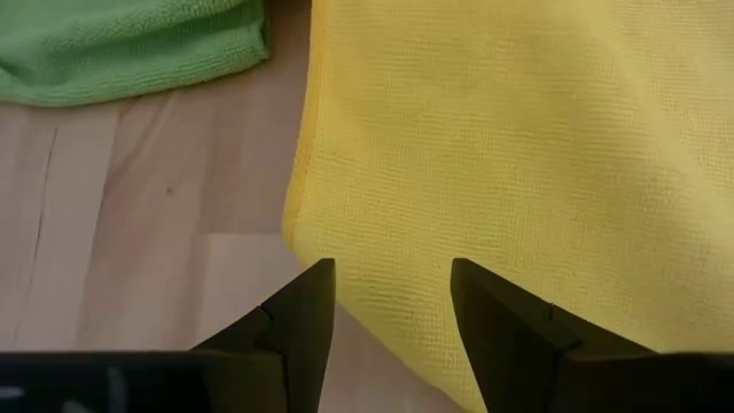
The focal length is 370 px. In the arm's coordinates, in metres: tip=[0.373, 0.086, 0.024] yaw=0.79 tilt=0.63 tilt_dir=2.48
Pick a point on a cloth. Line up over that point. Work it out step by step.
Cloth: pixel (93, 51)
Spot straight below the gripper: (400, 280)
Gap right in the picture ≈ -0.130 m
Gap up in the picture ≈ 0.096 m
Picture right, in the arm's axes = (cos(yaw), sin(yaw)) = (cos(0.79), sin(0.79)) = (0.704, 0.710)
Picture up, in the arm's axes = (-sin(yaw), cos(yaw)) = (-0.710, 0.704)
Move = gap right * picture right + gap up * picture up = -0.130 * (0.704, 0.710) + 0.096 * (-0.710, 0.704) = (-0.160, -0.025) m
New position = tip + move = (0.373, 0.086) + (-0.160, -0.025) = (0.213, 0.061) m
Distance to move = sqrt((-0.160)^2 + (-0.025)^2) = 0.162 m
Lined up before moving (within 0.02 m)? 0.162 >= 0.02, so no
